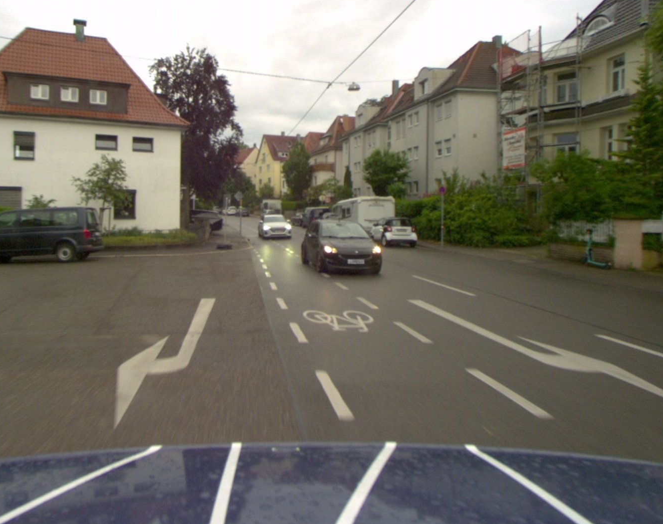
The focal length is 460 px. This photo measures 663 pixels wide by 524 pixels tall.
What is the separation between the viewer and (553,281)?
568 inches

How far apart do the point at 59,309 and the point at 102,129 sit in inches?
696

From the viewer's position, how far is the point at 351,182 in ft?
160

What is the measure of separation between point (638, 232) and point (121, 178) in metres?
19.9

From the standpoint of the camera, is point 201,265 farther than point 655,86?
No

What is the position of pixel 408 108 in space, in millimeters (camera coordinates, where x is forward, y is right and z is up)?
(39304, 6053, 12967)

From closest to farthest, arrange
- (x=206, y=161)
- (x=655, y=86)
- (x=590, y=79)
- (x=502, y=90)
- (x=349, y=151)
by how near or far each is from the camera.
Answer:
(x=655, y=86), (x=590, y=79), (x=502, y=90), (x=206, y=161), (x=349, y=151)

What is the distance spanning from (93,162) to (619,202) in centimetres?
2214

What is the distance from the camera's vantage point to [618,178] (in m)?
17.2

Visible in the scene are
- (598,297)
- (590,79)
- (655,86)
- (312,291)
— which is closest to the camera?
(312,291)

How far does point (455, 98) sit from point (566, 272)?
21332 mm

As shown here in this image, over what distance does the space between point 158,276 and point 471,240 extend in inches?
657

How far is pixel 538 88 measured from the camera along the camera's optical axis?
27395 mm

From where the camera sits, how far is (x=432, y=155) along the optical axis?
121ft

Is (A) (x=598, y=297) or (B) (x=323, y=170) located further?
(B) (x=323, y=170)

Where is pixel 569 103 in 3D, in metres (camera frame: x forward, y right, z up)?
(24.55, 11.18, 7.89)

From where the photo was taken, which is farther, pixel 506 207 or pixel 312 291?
pixel 506 207

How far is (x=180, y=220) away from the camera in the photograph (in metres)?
24.6

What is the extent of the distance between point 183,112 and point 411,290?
23.7 m

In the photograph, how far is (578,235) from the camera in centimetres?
1807

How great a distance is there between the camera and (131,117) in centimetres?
2229

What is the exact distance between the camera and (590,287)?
45.3 ft

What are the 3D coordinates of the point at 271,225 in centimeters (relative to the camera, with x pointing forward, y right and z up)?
(3088, -432, 246)
